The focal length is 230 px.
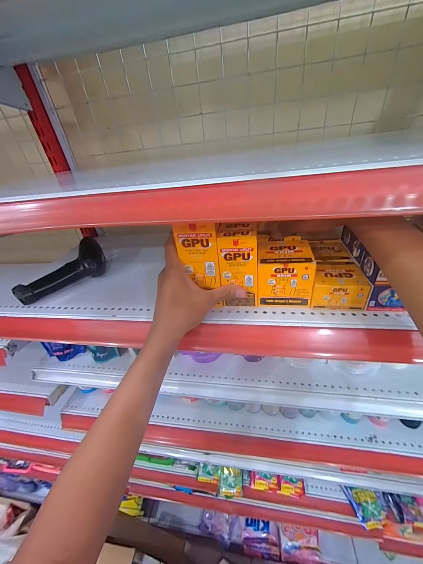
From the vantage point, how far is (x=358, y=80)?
41.8 centimetres

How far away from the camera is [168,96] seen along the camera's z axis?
0.478m

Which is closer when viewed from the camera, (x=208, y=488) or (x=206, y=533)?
(x=208, y=488)

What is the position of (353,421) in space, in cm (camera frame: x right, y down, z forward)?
(30.1, 29.7, 48.1)

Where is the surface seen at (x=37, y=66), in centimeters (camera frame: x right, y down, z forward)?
(-36.8, -45.8, 48.1)

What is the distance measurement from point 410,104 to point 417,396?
1.724 feet

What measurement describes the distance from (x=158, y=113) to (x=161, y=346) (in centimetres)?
50.5

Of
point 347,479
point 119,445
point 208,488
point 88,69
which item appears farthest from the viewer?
point 208,488

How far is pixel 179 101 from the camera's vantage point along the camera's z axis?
47.9 cm

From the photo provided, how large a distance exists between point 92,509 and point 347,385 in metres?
0.397

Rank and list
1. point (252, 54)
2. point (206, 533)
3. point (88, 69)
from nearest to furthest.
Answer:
point (252, 54) → point (88, 69) → point (206, 533)

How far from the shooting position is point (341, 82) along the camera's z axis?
0.422 metres

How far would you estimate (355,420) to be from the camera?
1.581 feet

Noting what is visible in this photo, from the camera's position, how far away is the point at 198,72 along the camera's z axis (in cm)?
44.7

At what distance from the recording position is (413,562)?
2.754 feet

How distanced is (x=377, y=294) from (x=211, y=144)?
450mm

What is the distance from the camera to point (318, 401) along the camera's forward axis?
15.33 inches

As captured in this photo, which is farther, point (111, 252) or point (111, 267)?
point (111, 252)

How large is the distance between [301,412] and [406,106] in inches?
25.56

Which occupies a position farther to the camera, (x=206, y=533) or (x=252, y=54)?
(x=206, y=533)

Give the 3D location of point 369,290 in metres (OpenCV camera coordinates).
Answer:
(0.195, 0.010, 0.279)

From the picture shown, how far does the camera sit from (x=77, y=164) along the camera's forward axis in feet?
1.930

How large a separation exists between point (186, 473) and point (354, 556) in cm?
81.8
